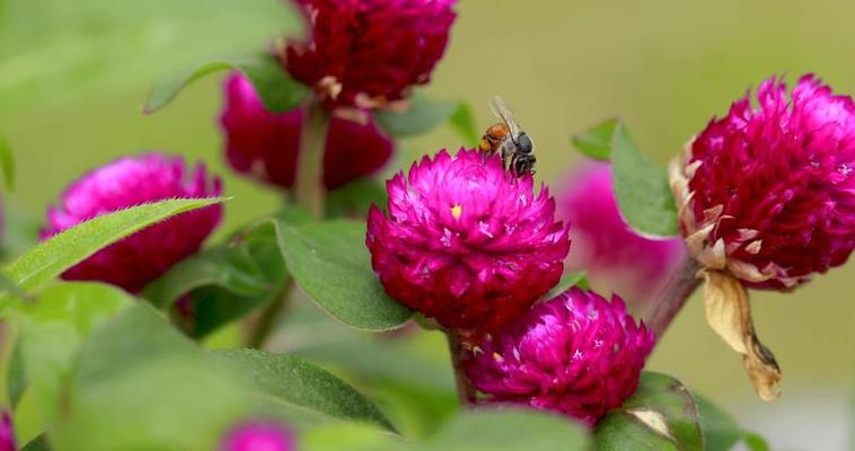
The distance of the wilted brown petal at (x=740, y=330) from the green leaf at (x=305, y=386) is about 2.2 inches.
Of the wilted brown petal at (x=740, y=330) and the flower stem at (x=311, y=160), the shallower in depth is the wilted brown petal.
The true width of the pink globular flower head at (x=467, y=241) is 0.8 inches.
